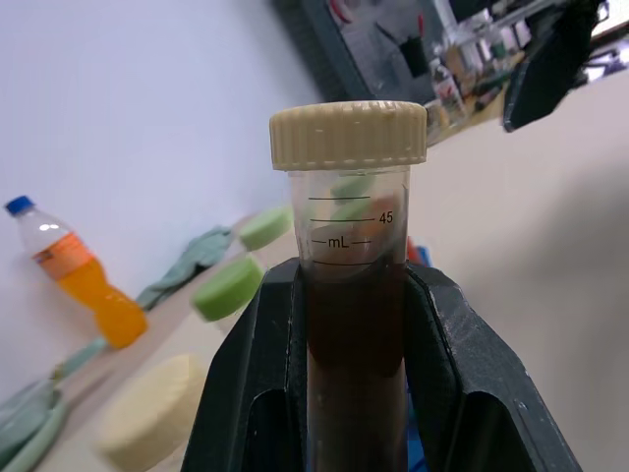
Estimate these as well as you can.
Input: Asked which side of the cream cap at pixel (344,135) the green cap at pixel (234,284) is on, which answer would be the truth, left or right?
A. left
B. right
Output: A
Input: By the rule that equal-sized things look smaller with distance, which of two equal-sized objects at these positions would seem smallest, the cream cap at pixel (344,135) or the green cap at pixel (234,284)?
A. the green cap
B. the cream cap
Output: A
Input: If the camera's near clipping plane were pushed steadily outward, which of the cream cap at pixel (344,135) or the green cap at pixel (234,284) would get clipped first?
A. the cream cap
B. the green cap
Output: A
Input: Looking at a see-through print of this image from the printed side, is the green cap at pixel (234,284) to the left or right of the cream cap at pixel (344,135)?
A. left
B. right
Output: A
